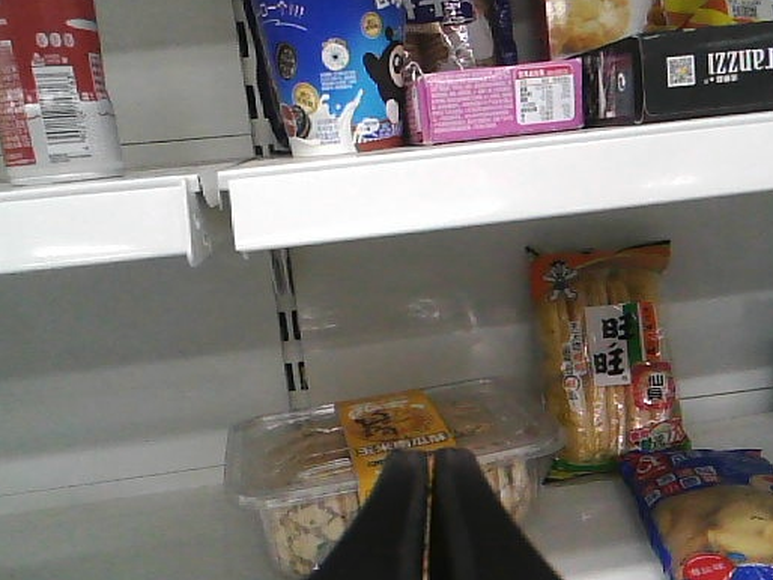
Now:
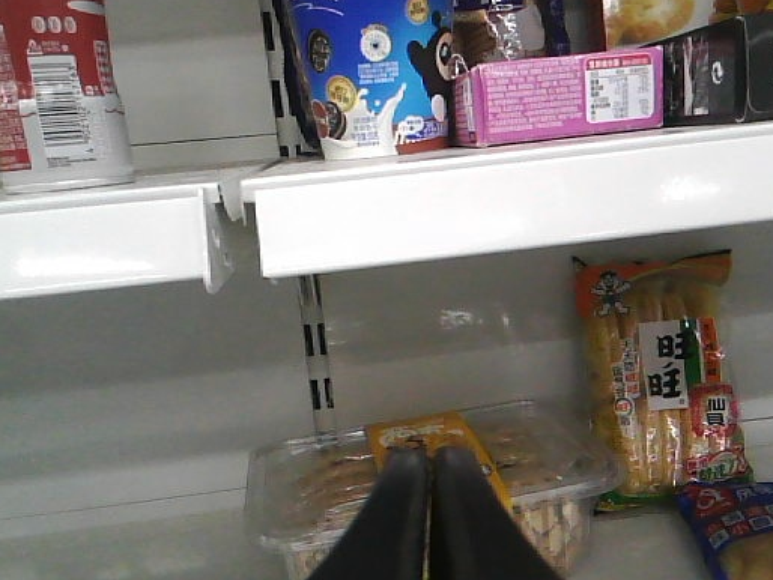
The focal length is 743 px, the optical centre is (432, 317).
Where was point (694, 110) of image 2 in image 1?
[606, 113]
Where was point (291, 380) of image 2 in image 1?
[267, 363]
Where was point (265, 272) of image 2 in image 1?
[238, 248]
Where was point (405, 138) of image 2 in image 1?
[362, 138]
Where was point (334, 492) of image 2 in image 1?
[306, 458]
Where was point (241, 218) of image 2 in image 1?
[218, 204]
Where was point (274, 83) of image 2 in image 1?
[248, 87]
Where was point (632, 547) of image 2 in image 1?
[578, 509]
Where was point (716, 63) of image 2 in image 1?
[620, 74]
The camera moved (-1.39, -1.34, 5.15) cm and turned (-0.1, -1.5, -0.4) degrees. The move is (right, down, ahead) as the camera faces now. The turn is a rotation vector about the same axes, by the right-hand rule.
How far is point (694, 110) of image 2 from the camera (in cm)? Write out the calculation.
Match in image 1: (606, 113)
Lens distortion: small
Corrected for the turn = (606, 113) rotated by (0.1, 1.5, 0.4) degrees = (628, 112)
Disparity in x = 628 - 694 = -66 px
Pixels from centre = 628 - 432 = 196 px
Depth = (focal length × move right - pixels from centre × move ahead) / disparity = (743 × (-1.39) - 196 × 5.15) / (-66) = (-1032.77 - 1009.4) / (-66) = -2042.17 / (-66) = 30.9 cm
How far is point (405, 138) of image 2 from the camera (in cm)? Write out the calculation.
Match in image 1: (362, 138)
Lens distortion: small
Corrected for the turn = (362, 138) rotated by (0.1, 1.5, 0.4) degrees = (383, 137)
Disparity in x = 383 - 405 = -22 px
Pixels from centre = 383 - 432 = -49 px
Depth = (focal length × move right - pixels from centre × move ahead) / disparity = (743 × (-1.39) - (-49) × 5.15) / (-22) = (-1032.77 - (-252.35)) / (-22) = -780.42 / (-22) = 35.5 cm
